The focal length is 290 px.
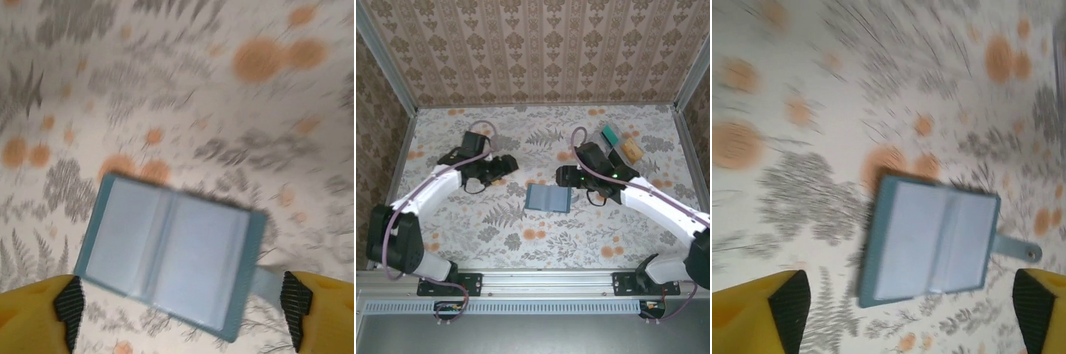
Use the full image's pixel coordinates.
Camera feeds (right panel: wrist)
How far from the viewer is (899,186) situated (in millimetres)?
228

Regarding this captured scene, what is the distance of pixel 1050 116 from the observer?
0.353 metres

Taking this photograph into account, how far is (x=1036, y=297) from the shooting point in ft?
0.247

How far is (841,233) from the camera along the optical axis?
215 mm

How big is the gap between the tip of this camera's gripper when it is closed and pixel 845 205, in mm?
127

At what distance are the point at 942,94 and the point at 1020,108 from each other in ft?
0.397

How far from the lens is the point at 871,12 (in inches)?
8.07

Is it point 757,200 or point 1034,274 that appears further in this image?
point 757,200

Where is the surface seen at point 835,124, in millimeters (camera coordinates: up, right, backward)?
(36, -37, -202)

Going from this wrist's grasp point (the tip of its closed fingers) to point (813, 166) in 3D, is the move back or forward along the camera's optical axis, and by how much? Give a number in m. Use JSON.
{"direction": "forward", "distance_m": 0.104}

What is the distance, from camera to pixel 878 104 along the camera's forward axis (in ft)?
0.716

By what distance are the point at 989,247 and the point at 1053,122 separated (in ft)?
0.618

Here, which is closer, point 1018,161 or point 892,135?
point 892,135

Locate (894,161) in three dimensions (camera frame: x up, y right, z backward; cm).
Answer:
(1.3, 0.5, -23.2)

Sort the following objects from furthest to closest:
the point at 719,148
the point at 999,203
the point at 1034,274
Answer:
the point at 999,203 > the point at 719,148 > the point at 1034,274

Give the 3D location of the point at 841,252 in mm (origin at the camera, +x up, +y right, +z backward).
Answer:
(-56, -35, -216)

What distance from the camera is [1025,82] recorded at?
31.5cm

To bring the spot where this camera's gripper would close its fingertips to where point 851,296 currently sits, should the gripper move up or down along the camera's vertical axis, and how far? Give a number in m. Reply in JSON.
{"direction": "down", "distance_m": 0.059}

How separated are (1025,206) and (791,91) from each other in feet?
0.969

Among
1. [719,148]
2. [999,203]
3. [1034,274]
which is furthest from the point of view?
[999,203]

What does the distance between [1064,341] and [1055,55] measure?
373 mm

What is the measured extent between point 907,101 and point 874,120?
0.113 feet

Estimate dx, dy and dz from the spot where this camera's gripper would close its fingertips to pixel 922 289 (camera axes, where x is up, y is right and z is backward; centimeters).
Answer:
(-6.6, 2.3, -16.1)

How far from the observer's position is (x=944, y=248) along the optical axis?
0.263 meters

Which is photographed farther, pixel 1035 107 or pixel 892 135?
pixel 1035 107

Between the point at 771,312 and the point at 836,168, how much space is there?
0.140 metres

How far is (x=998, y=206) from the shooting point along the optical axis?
1.007 feet
